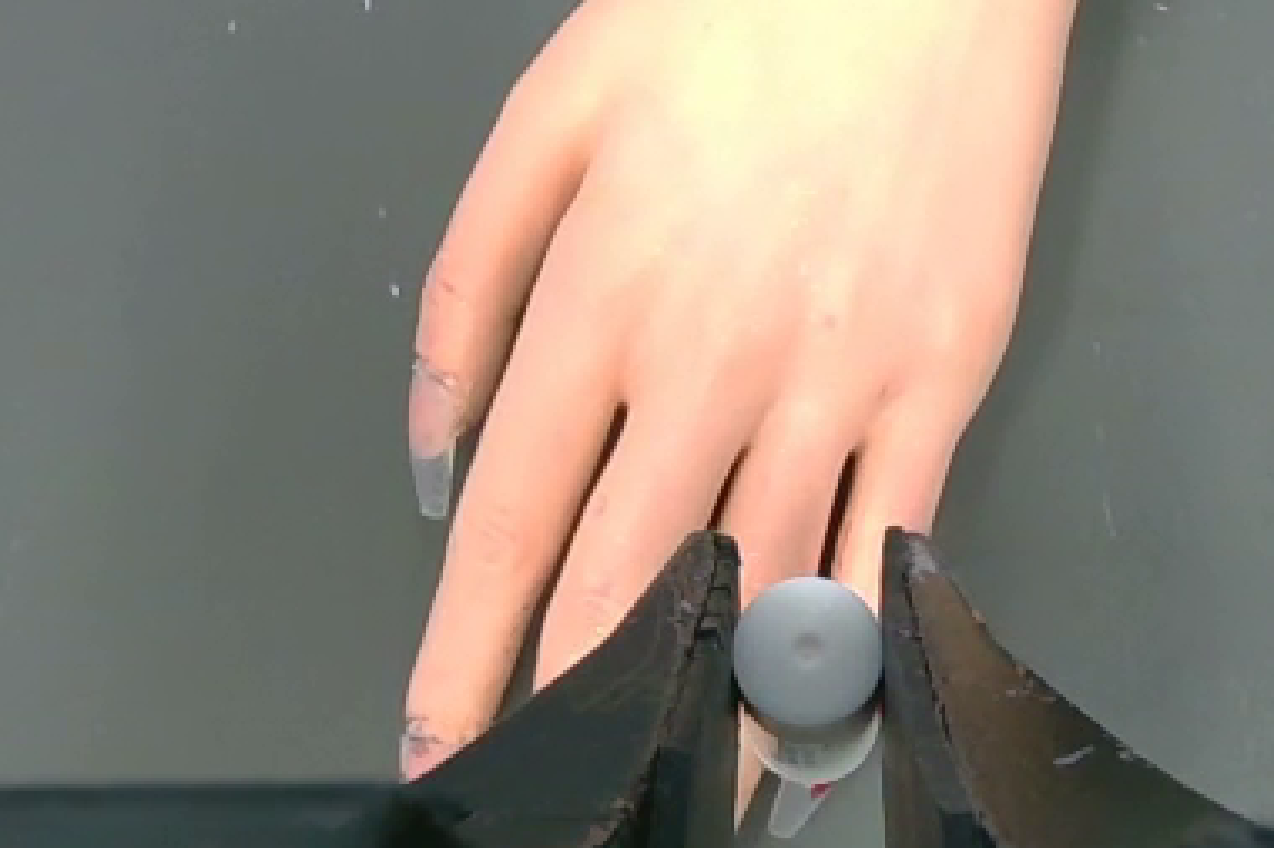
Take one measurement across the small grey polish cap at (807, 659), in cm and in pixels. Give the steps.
True size: about 1.4 cm
Edges: (807, 578), (807, 729)
Size in the image = 729 - 578 = 151 px
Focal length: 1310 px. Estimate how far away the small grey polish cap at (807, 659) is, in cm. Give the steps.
Distance = focal length * true size / size in the image = 1310 * 1.4 / 151 = 12.1 cm
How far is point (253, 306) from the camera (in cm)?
23.8
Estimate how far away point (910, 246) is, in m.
0.190
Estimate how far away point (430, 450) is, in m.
0.212
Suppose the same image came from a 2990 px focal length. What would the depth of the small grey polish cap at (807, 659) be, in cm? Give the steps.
Distance = focal length * true size / size in the image = 2990 * 1.4 / 151 = 27.7 cm
